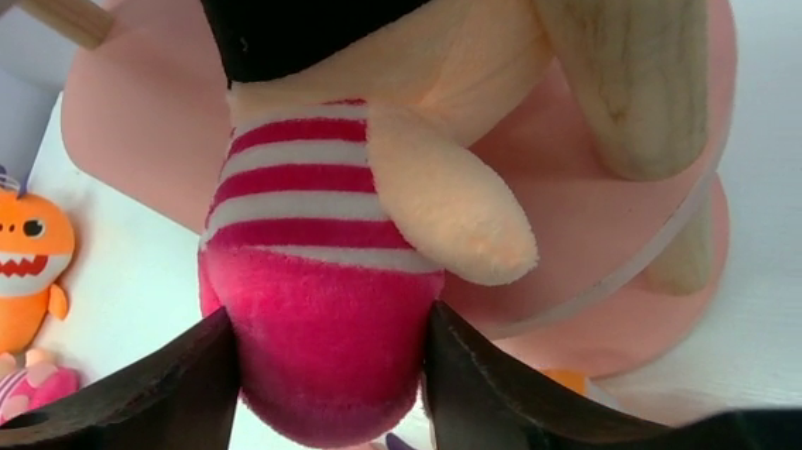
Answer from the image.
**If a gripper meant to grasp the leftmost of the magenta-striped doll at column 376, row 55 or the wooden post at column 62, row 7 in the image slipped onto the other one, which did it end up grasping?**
The magenta-striped doll.

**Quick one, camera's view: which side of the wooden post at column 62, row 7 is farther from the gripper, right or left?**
Left.

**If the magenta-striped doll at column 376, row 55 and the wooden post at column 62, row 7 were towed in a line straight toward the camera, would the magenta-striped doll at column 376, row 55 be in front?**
Yes.

